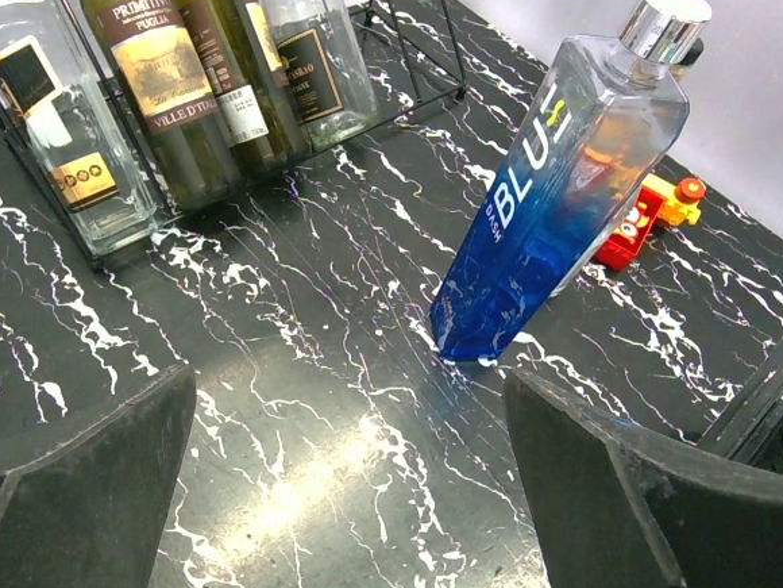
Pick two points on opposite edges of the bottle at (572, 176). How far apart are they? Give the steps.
Real size ≈ 7.4 cm
Opposite edges: (512, 146), (623, 202)
Size in the image = √((623 − 512)² + (202 − 146)²) = 124 px
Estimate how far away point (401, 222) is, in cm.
56.3
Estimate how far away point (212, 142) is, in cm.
48.3
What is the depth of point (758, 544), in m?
0.066
